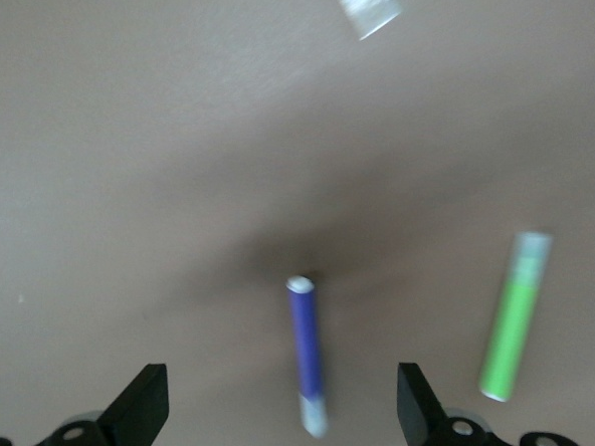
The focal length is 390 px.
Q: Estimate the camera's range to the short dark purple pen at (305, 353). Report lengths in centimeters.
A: 28.3 cm, roughly.
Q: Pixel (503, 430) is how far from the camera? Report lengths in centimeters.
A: I'd say 31.1 cm.
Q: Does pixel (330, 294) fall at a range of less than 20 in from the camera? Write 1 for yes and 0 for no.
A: 1
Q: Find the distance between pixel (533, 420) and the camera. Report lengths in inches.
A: It's 12.1 in away.
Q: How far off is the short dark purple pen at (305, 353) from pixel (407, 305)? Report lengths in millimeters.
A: 82 mm or so.
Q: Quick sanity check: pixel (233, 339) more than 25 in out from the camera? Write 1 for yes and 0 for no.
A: 0
